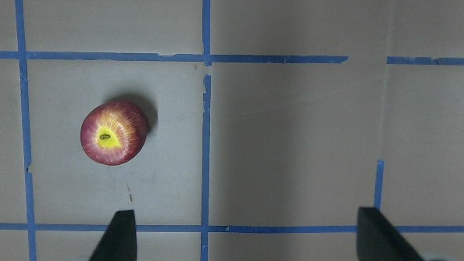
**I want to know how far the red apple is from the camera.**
About 16.6 in

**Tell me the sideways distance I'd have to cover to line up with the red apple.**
Left: 5.2 in

